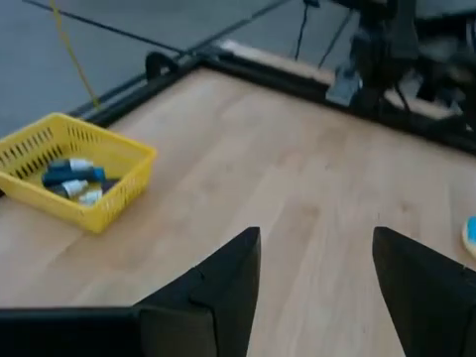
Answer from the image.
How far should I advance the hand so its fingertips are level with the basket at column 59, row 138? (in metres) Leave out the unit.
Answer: 0.307
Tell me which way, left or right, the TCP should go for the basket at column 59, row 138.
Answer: left
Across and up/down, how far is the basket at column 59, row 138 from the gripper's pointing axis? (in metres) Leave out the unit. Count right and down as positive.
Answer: (-0.303, 0.031)
